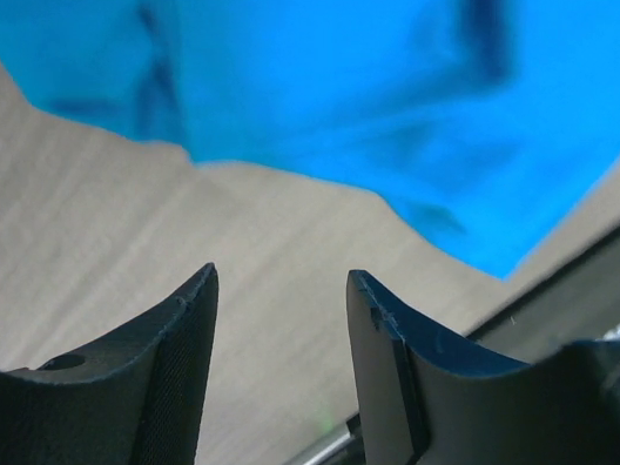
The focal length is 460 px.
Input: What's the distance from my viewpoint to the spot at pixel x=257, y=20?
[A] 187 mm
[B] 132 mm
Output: B
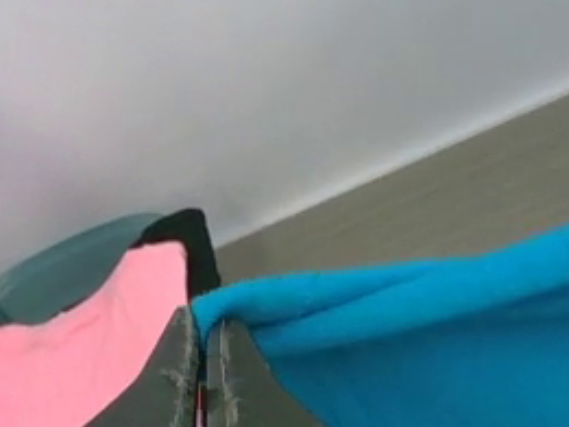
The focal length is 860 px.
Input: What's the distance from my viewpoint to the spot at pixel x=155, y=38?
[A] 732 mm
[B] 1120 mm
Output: A
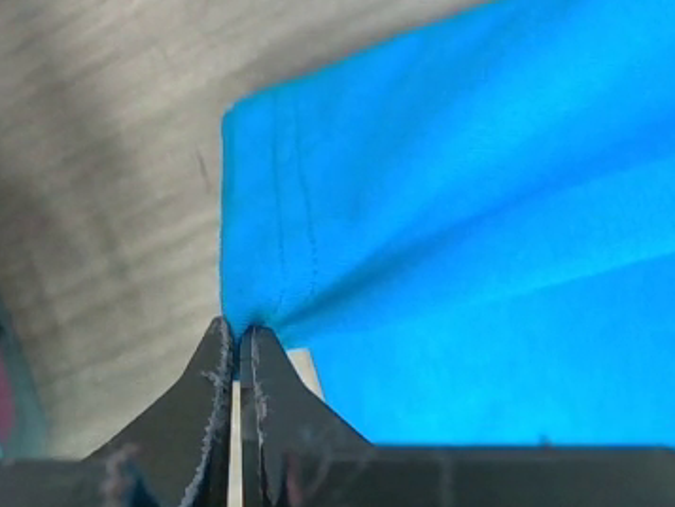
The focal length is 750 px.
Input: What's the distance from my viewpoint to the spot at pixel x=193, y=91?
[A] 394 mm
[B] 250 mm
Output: B
